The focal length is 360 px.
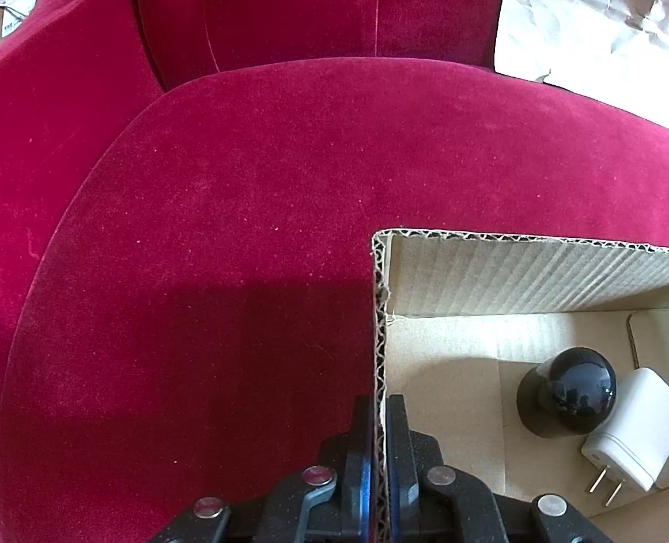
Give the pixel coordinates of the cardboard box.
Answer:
[555,268]

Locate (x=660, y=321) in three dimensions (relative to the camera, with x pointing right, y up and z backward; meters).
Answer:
(0.199, -0.023, -0.149)

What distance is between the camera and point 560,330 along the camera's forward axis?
15.5 cm

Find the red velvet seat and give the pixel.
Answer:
(267, 205)

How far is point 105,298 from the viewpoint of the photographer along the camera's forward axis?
0.199 m

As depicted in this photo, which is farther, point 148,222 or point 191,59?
point 191,59

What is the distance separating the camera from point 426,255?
12.2 centimetres

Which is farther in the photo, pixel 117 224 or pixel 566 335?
pixel 117 224

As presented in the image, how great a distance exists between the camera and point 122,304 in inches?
7.65

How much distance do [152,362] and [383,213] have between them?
15.6cm

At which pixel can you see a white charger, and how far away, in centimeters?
[635, 452], 9.9 centimeters

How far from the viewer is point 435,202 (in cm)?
20.7

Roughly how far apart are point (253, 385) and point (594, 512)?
0.599ft

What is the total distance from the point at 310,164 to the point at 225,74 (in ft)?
0.694

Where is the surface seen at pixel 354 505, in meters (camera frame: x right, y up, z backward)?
(0.003, -0.051, -0.065)

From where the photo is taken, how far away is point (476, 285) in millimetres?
138

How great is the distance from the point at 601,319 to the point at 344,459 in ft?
0.536

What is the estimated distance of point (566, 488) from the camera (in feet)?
0.387

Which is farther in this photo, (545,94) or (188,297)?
(545,94)

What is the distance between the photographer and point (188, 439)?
0.149 m
